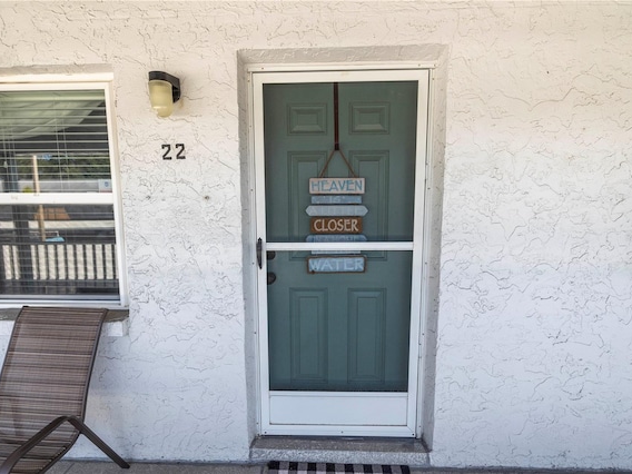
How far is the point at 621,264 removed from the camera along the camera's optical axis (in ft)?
6.37

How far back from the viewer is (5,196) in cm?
206

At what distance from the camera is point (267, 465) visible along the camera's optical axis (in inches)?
83.4

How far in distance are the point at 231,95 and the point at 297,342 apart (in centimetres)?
150

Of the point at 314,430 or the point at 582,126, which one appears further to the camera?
the point at 314,430

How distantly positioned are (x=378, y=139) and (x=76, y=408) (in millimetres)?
2178

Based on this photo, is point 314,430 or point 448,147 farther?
point 314,430

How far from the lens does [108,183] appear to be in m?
2.05

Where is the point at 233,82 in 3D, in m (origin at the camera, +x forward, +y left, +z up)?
(1.85, 0.43, 0.80)

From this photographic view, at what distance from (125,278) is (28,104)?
3.76ft

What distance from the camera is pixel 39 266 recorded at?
7.04 feet

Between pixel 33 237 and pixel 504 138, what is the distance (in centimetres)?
275

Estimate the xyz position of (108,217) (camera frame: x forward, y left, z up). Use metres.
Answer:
(2.08, 1.23, 0.11)

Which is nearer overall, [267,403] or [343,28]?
[343,28]

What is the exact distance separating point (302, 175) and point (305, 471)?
173 centimetres

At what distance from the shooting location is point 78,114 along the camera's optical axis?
2.02 m

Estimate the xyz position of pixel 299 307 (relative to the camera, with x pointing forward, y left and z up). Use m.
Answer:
(2.21, 0.10, -0.44)

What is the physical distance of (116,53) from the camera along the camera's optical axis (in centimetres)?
184

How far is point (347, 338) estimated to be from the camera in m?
2.23

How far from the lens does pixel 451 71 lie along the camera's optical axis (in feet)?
5.99

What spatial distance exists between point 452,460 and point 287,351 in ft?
3.79
